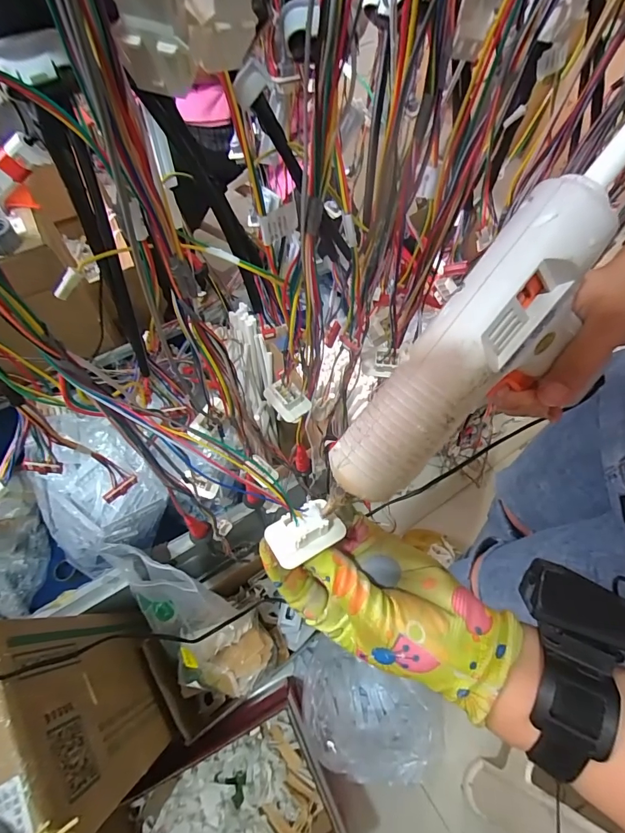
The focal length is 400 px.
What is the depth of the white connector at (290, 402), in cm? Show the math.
Edge pixels: (267, 387), (299, 421)
Actual size ≈ 4.2 cm
Size in pixels = √((299 - 267)² + (421 - 387)²) = 47 px
Depth = focal length · actual size / size in pixels = 400 · 4.2 / 47 = 35.7 cm
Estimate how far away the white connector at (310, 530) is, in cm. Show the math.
Edge pixels: (275, 557), (339, 517)
Actual size ≈ 4.3 cm
Size in pixels = √((339 - 275)² + (557 - 517)²) = 75 px
Depth = focal length · actual size / size in pixels = 400 · 4.3 / 75 = 22.9 cm
